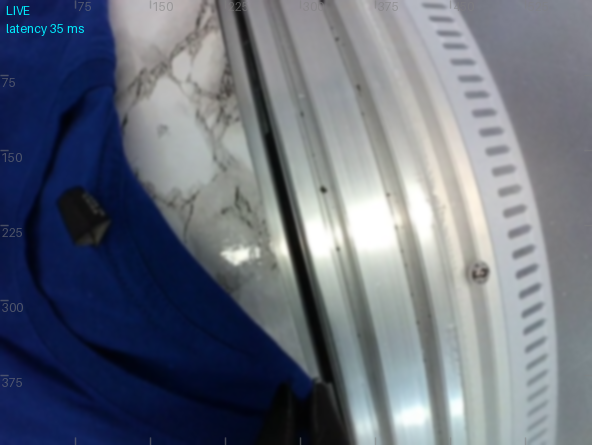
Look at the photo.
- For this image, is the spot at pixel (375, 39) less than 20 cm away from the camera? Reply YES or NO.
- YES
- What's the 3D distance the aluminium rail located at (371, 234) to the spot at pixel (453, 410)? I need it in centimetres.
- 9.9 cm
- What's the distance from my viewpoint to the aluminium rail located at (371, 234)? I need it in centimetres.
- 13.3 cm
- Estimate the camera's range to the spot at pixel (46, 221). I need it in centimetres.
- 12.2 cm
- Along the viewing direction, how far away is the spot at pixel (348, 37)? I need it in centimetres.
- 14.3 cm
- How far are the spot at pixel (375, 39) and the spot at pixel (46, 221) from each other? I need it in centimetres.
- 18.7 cm
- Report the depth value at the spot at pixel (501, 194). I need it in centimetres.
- 13.9 cm
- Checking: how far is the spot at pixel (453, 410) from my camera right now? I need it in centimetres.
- 12.6 cm
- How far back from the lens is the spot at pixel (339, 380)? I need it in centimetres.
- 12.5 cm
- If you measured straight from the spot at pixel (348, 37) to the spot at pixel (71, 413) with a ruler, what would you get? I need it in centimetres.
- 23.0 cm
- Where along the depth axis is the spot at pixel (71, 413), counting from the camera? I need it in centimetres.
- 10.8 cm
